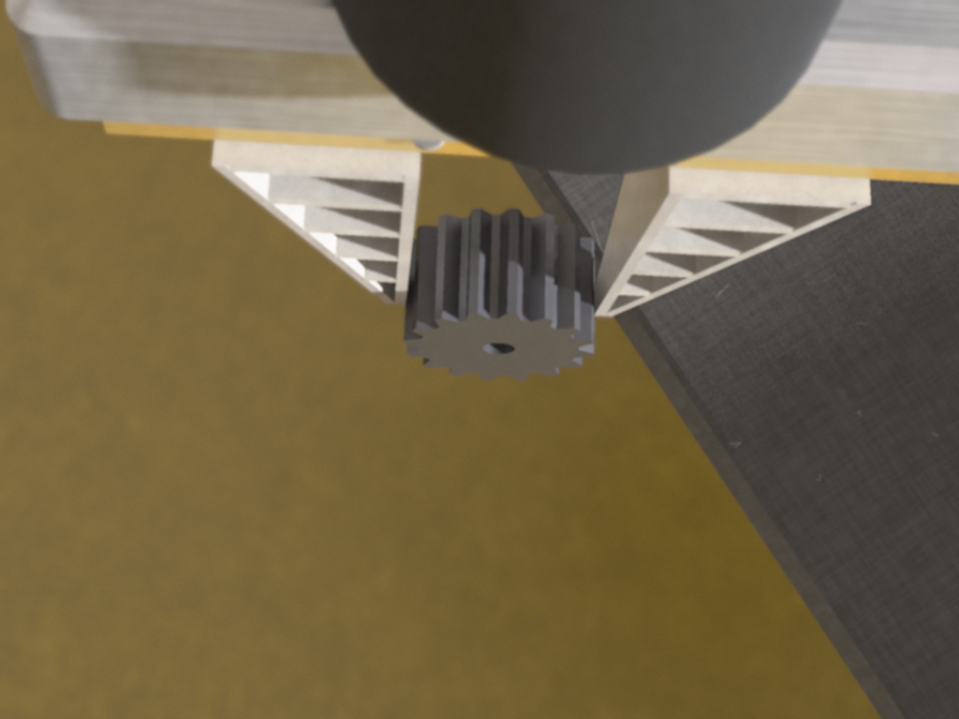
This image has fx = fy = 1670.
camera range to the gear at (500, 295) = 29.9cm
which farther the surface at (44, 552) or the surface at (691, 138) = the surface at (44, 552)
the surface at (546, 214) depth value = 30.4cm
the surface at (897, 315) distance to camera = 47.1cm
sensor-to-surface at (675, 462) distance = 140.2cm
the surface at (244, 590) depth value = 137.7cm
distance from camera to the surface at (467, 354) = 31.5cm
